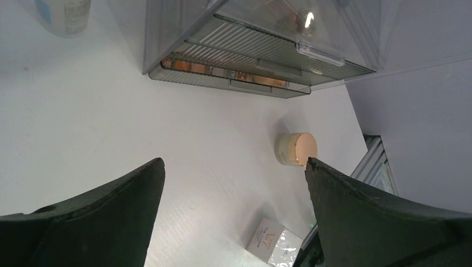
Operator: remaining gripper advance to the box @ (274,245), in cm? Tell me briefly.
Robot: About 1.4 centimetres, forward only.
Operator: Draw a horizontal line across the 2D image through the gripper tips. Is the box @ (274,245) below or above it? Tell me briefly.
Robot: In the 2D image, the box @ (274,245) is below the gripper tips.
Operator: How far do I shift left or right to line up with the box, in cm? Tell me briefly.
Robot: Maybe 5.6 centimetres right.
